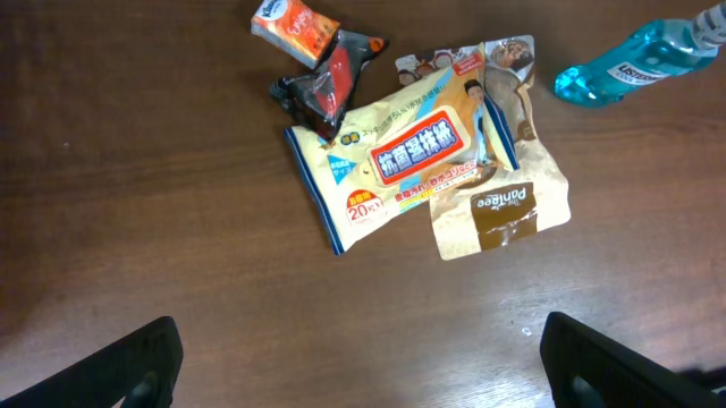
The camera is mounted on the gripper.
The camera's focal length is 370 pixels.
Which edge of the image, left or right, should be trimmed inward to remove the blue mouthwash bottle @ (672, 49) while keeping the packet @ (298, 30)?
a: right
b: left
a: right
Imagine a barrier running down the left edge of the frame. Which would be nearer to it sideways, the blue mouthwash bottle @ (672, 49) or the packet @ (298, 30)?
a: the blue mouthwash bottle
b: the packet
b: the packet
